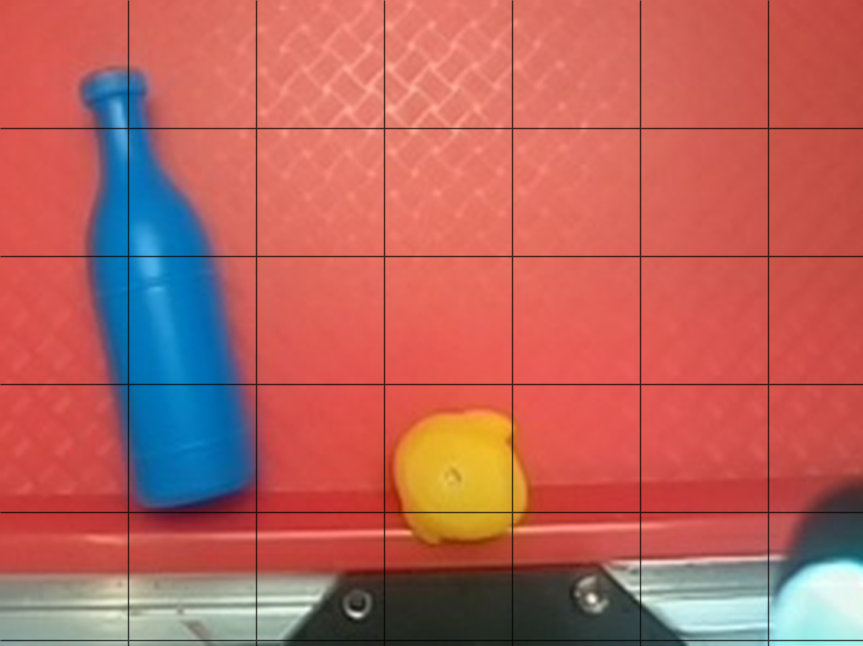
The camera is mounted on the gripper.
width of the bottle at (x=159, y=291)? about 3.2 centimetres
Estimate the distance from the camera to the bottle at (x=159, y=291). about 27.4 centimetres
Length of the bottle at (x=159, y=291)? about 11.5 centimetres
